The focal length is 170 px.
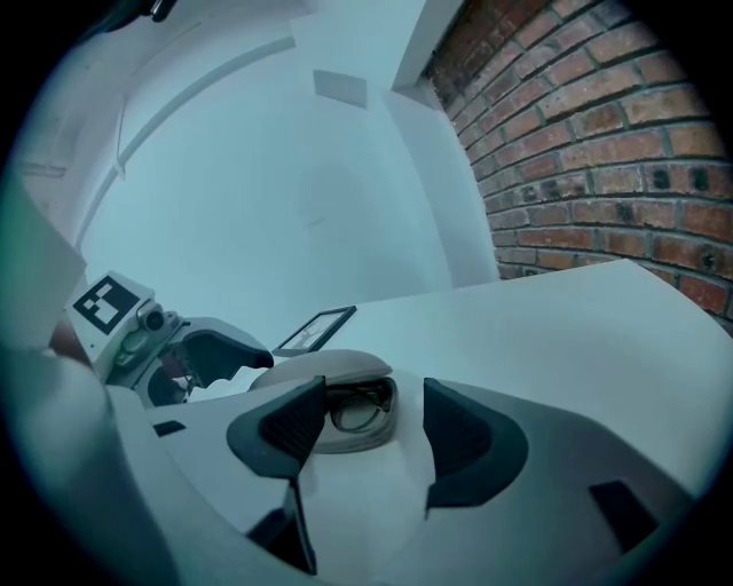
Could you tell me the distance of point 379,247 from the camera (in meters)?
0.653

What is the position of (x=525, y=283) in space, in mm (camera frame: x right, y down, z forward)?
(298, -17, 262)

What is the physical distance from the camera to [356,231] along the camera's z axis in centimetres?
63.0

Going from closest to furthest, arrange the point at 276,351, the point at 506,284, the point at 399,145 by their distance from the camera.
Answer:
1. the point at 506,284
2. the point at 276,351
3. the point at 399,145

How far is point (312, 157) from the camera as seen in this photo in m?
0.545

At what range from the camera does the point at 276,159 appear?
0.528 m

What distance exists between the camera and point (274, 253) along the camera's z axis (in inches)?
24.06

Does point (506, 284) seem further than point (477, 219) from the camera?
No

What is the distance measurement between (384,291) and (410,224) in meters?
0.284

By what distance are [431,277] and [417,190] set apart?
1.099 feet

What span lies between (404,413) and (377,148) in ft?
2.631

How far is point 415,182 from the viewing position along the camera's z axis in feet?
1.660

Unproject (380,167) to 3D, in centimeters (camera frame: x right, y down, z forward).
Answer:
(4.9, -48.1, 58.3)

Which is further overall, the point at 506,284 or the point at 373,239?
the point at 373,239

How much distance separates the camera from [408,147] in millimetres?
450

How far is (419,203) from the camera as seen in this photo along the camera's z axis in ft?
1.777

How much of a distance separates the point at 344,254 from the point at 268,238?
302mm
